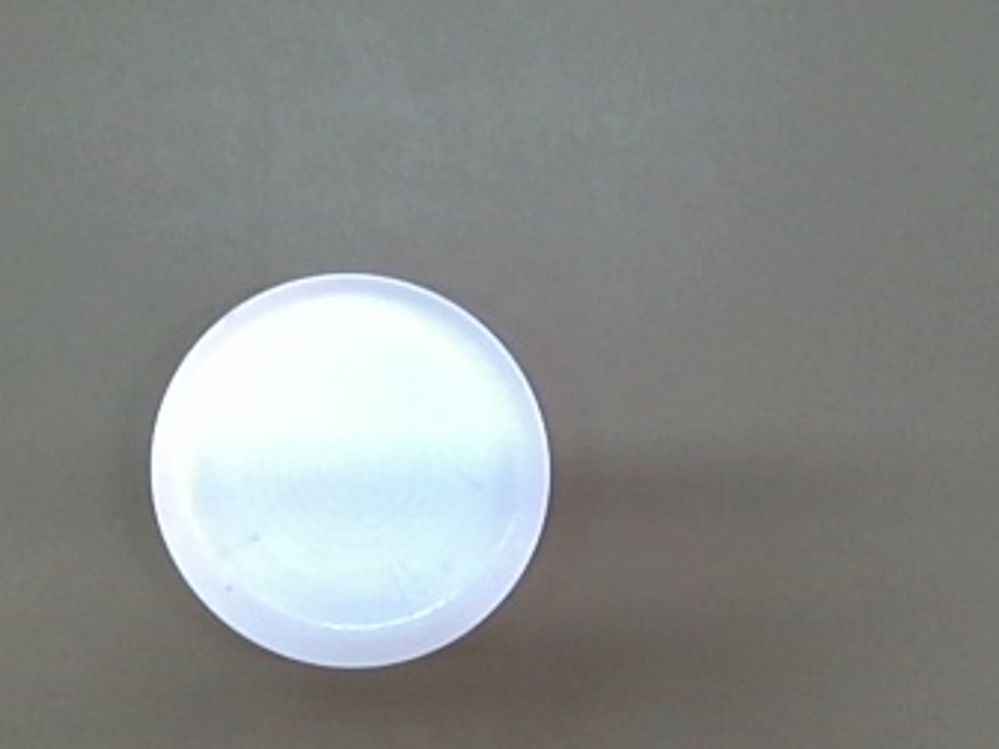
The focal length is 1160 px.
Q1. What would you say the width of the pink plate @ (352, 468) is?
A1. 18.6 cm

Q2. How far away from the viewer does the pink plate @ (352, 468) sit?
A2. 55.1 cm

